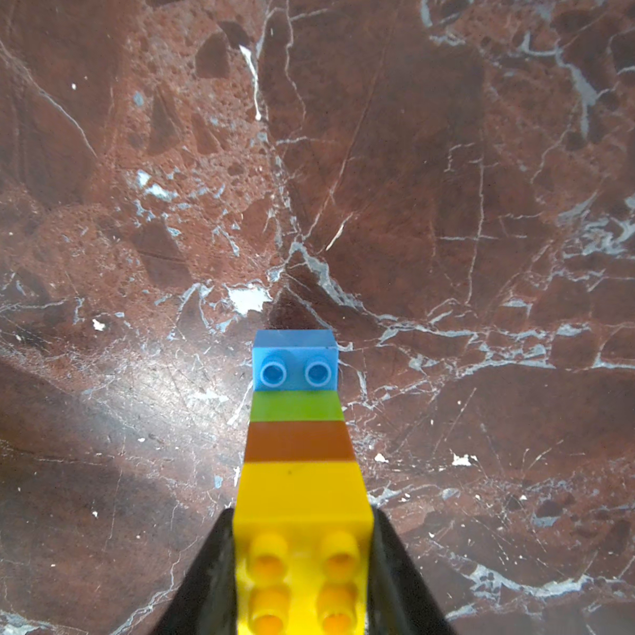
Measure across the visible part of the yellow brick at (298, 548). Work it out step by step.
True size: about 3.0 cm
Edges: (235, 548), (369, 548)
Size in the image = 369 - 235 = 134 px
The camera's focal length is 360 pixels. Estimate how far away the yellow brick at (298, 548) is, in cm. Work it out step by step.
Distance from the camera = focal length * true size / size in the image = 360 * 3.0 / 134 = 8.1 cm
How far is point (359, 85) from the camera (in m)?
0.157
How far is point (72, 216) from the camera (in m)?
0.168
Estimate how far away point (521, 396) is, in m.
0.206
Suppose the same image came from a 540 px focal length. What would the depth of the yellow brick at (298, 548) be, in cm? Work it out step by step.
Distance from the camera = focal length * true size / size in the image = 540 * 3.0 / 134 = 12.1 cm
